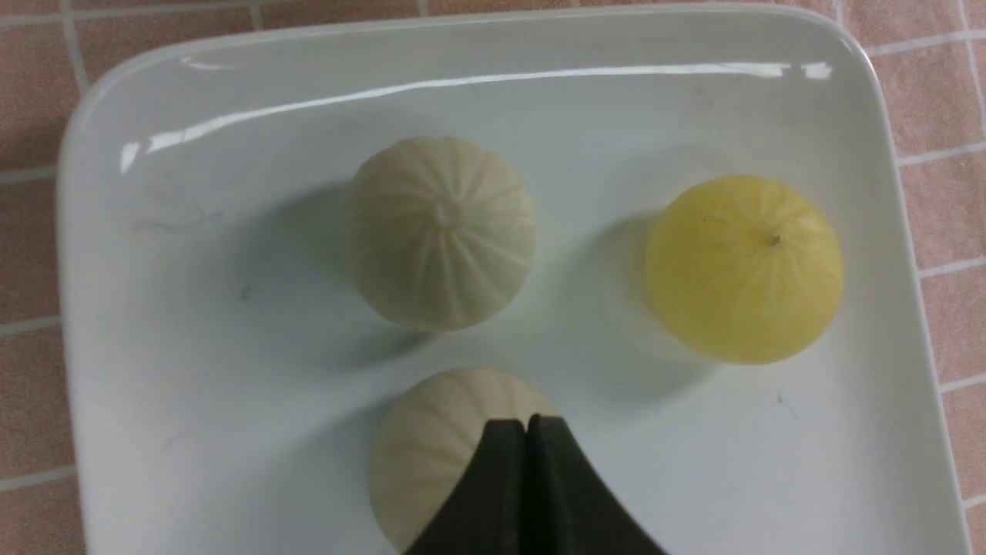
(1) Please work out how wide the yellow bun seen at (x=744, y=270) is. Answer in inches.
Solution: roughly 2 inches
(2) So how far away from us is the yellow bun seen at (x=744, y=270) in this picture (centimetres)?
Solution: roughly 18 centimetres
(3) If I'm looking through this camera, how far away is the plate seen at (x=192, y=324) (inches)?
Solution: roughly 7 inches
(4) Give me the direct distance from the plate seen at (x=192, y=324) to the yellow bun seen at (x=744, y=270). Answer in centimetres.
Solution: roughly 15 centimetres
